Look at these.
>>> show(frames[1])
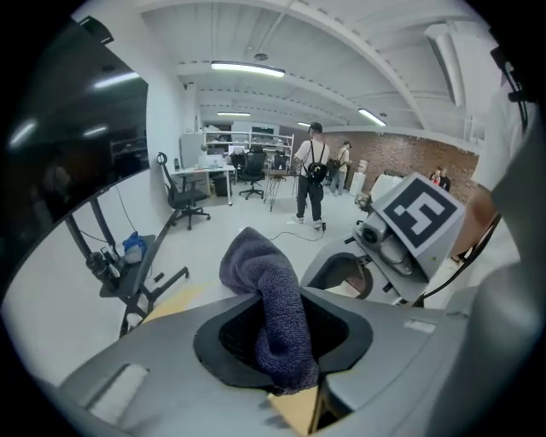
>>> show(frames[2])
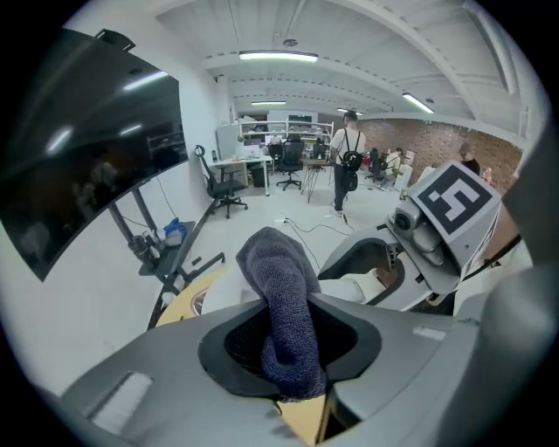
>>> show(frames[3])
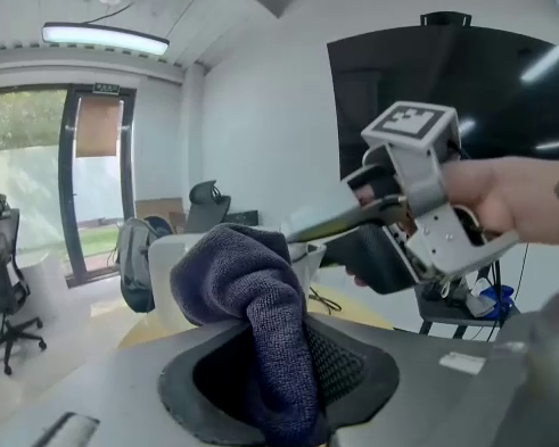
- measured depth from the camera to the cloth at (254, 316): 0.09 meters.
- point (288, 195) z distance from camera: 1.32 meters.
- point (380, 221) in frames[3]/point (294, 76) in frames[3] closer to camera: Point (380, 221) in frames[3].
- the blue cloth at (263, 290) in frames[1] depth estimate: 0.09 meters.
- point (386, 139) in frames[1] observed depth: 3.08 meters.
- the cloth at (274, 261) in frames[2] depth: 0.11 meters.
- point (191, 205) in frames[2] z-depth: 1.54 meters.
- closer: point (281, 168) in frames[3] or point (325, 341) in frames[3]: Point (325, 341) in frames[3].
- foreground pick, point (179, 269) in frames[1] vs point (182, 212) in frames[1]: Point (179, 269) in frames[1].
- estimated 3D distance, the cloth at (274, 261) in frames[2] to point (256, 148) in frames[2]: 2.65 meters.
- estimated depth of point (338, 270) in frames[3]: 1.16 meters.
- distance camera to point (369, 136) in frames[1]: 3.56 meters.
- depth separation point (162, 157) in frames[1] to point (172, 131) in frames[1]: 0.41 meters.
